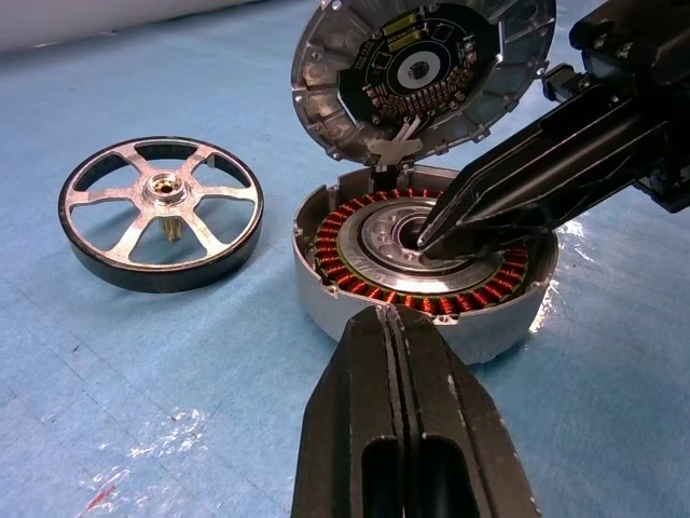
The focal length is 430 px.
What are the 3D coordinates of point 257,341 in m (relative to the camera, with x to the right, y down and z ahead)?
(-0.033, 0.028, 0.156)

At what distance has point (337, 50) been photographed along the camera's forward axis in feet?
0.451

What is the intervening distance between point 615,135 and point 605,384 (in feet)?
0.269

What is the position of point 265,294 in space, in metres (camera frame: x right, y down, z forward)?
(-0.033, 0.012, 0.177)

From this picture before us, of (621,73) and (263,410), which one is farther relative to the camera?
(263,410)

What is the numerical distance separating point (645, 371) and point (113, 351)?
7.36 inches

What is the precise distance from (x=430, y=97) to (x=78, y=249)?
0.150m

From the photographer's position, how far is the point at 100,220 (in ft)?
0.691

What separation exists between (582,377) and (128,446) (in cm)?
14.8

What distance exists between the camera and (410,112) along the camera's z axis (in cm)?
16.9

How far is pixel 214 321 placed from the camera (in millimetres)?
163

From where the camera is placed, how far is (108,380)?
0.142 metres

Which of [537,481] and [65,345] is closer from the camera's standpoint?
[537,481]

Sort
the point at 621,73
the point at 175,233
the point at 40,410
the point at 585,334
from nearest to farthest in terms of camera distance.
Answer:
1. the point at 621,73
2. the point at 40,410
3. the point at 585,334
4. the point at 175,233

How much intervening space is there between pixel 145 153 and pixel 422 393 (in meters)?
0.195

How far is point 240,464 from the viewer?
124mm

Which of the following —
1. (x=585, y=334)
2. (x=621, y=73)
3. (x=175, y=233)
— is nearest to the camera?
(x=621, y=73)

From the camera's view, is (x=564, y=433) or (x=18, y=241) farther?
(x=18, y=241)

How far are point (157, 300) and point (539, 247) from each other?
148 millimetres

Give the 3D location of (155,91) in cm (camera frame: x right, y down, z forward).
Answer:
(-16.2, -14.8, 35.8)

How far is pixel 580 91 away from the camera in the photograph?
0.134m

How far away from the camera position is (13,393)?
5.43 inches

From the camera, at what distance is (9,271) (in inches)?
7.32
